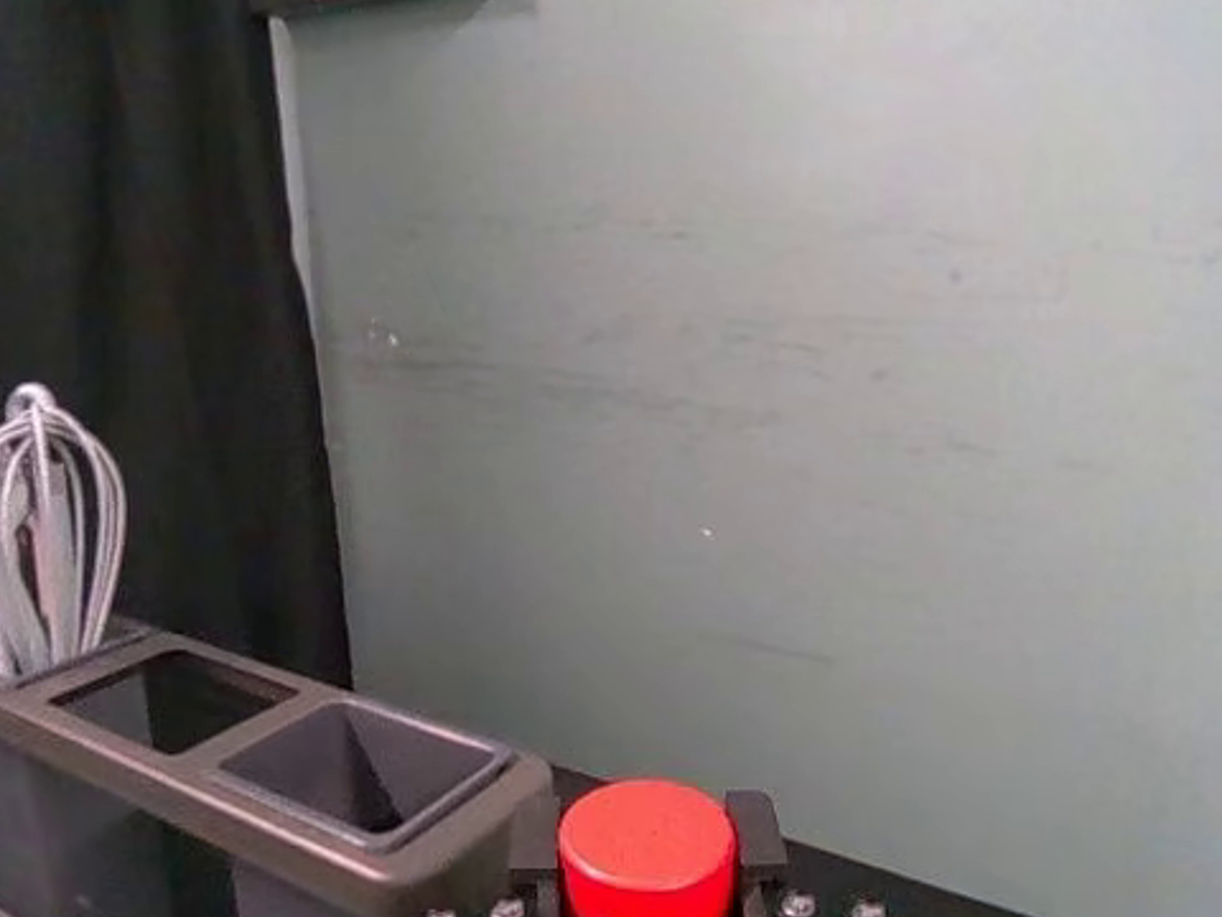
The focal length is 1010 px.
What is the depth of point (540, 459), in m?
0.88
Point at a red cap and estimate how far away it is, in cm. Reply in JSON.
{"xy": [650, 890], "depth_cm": 13.7}
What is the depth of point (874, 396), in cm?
71.8
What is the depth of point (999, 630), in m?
0.71
